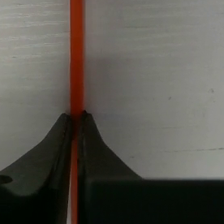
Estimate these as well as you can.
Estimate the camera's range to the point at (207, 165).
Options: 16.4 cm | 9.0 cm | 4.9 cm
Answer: 16.4 cm
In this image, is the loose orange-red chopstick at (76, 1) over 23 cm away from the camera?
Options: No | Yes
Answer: No
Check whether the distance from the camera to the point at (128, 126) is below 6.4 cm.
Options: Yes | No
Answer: No
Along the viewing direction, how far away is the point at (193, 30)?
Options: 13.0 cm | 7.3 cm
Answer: 13.0 cm
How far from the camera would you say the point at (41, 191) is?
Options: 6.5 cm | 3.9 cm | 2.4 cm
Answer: 6.5 cm
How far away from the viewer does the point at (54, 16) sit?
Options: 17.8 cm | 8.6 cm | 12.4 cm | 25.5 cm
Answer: 12.4 cm
